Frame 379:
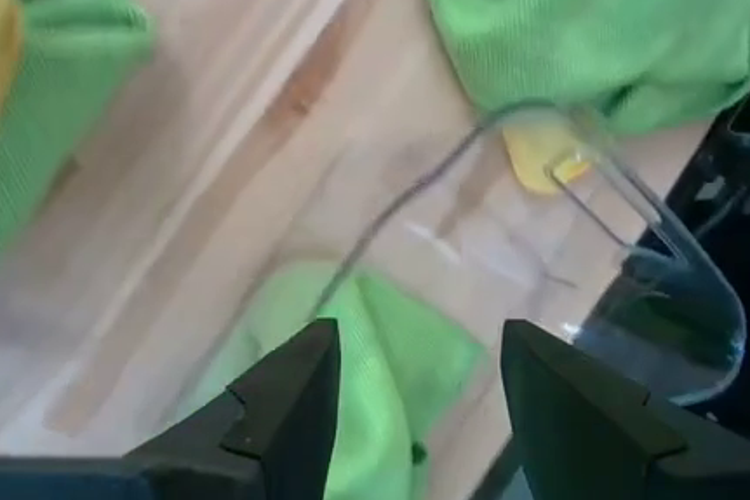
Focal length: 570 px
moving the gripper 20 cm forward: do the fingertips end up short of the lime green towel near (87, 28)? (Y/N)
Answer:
N
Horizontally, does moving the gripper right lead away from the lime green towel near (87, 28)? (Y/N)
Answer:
Y
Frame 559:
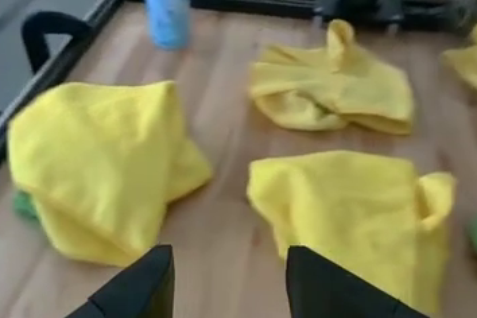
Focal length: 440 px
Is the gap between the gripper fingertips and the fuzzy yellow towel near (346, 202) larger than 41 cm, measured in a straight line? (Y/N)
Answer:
N
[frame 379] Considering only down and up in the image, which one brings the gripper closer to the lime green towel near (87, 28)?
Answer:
Up
